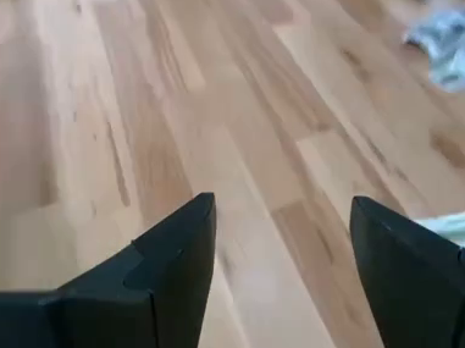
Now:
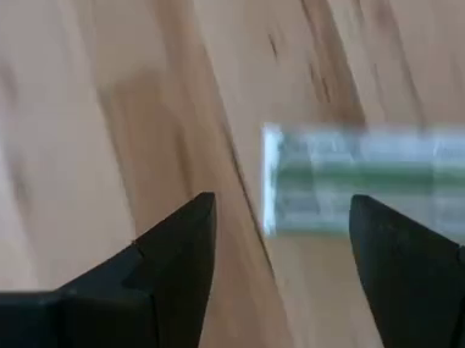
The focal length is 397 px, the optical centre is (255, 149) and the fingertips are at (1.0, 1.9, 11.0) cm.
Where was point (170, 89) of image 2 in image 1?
[310, 209]
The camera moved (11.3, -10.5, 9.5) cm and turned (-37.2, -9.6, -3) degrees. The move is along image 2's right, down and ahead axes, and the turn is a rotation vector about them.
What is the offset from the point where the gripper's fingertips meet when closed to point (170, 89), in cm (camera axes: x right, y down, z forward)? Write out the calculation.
Match in image 1: (310, 209)
Lens distortion: small
With the camera's turn undone = (310, 209) rotated by (37.2, 9.6, 3) degrees = (398, -66)
Parallax in x = 398 - 170 = 228 px
Pixels from centre = 398 - 255 = 143 px
Depth = (focal length × move right - pixels from centre × move ahead) / parallax = (397 × 11.3 - 143 × 9.5) / 228 = (4486.1 - 1358.5) / 228 = 3127.6 / 228 = 13.7 cm
Right of the camera = (x - centre x) × depth / focal length = (170 - 255) × 13.7 / 397 = -2.9 cm
Down from the camera = (y - centre y) × depth / focal length = (89 - 149) × 13.7 / 397 = -2.1 cm
From the fingertips = (right, down, depth) - fingertips = (-2.9, -2.1, 13.7) - (1.0, 1.9, 11.0) = (-3.9, -4.0, 2.7) cm
Between the fingers? no
